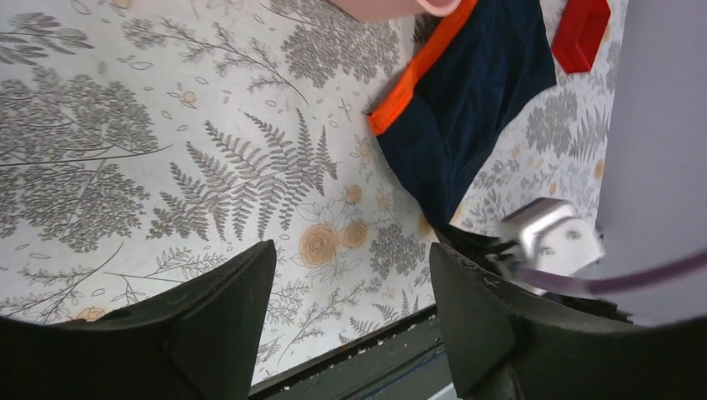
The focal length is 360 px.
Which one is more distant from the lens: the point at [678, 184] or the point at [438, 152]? the point at [678, 184]
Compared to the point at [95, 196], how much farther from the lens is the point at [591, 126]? 40.0 centimeters
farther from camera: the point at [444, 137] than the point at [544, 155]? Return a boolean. false
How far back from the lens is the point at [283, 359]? 32.6 centimeters
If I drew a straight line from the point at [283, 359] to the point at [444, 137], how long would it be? 26.1 centimeters
